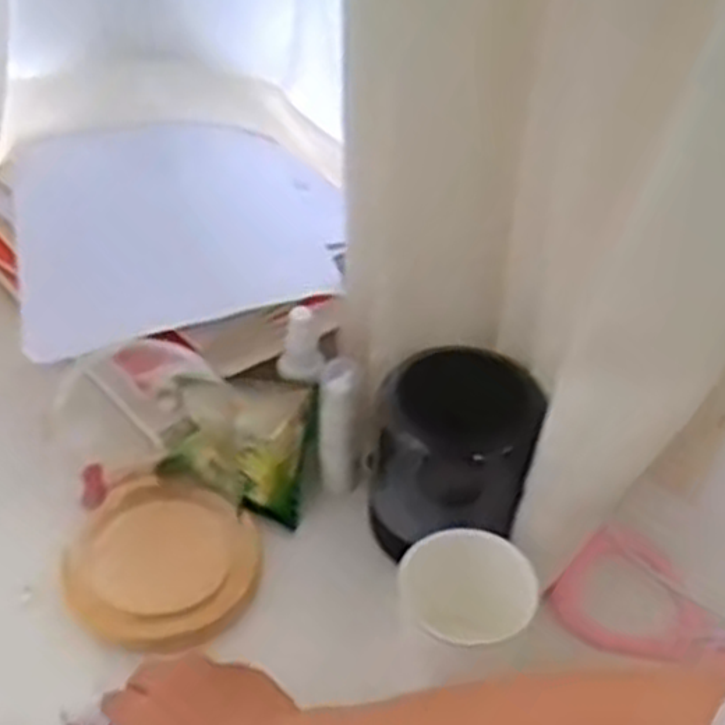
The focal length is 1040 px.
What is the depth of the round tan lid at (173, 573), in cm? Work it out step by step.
Endpoints: (60, 565), (262, 565)
True size ≈ 12.3 cm
Size in the image = 262 − 60 = 202 px
Distance = focal length × true size / size in the image = 1040 × 12.3 / 202 = 63.3 cm
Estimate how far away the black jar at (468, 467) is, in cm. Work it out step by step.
Endpoints: (513, 361), (394, 561)
True size ≈ 14.2 cm
Size in the image = √((513 − 394)² + (561 − 361)²) = 233 px
Distance = focal length × true size / size in the image = 1040 × 14.2 / 233 = 63.4 cm
